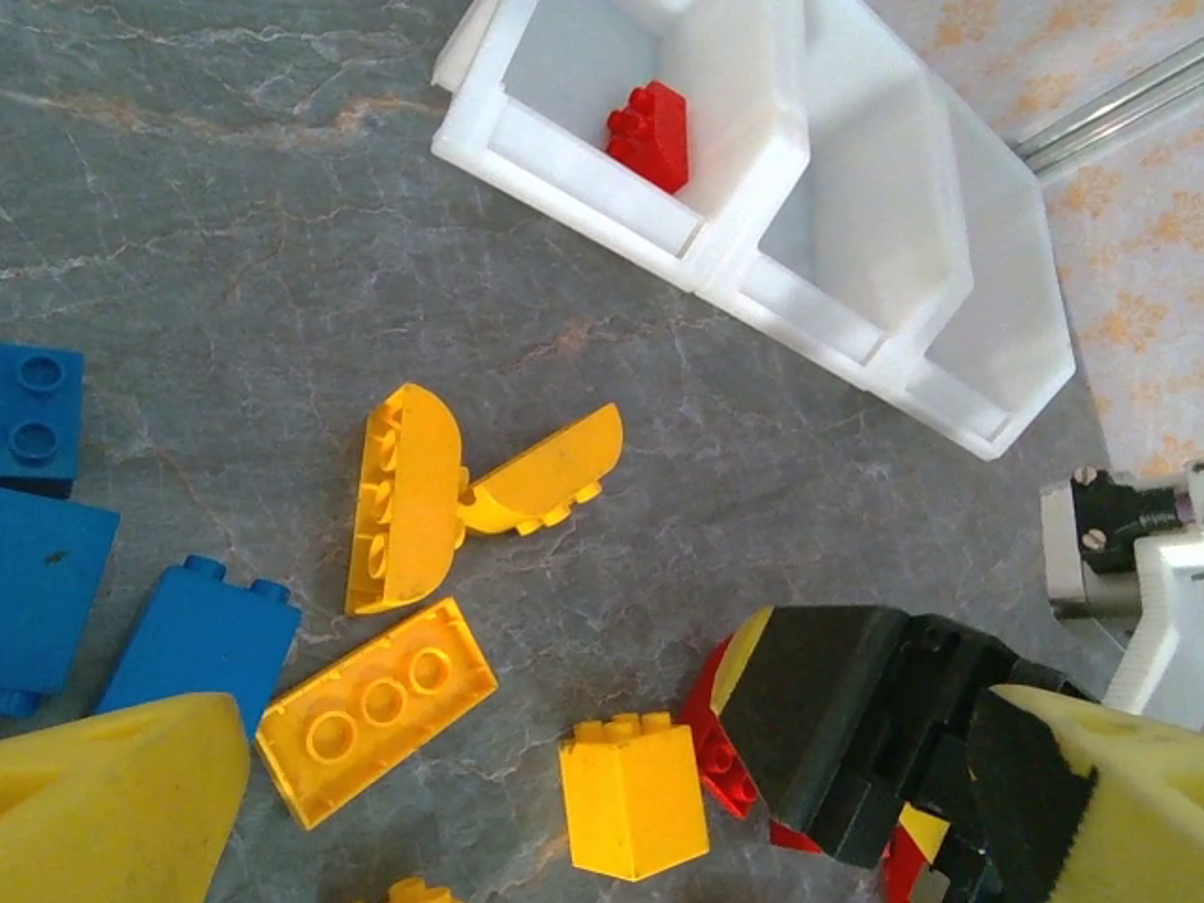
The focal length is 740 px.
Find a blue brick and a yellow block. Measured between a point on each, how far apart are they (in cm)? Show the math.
Blue brick: pixel (211, 634), depth: about 16.5 cm
Yellow block: pixel (629, 770), depth: about 22.2 cm
Gap across the image: about 11.1 cm
Depth gap = 22.2 - 16.5 = 5.7 cm
Straight-line distance = sqrt(gap across the image^2 + depth gap^2) = sqrt(11.1^2 + 5.7^2) = 12.5 cm
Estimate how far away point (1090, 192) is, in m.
0.72
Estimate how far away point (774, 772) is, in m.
0.18
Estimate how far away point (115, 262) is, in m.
0.20
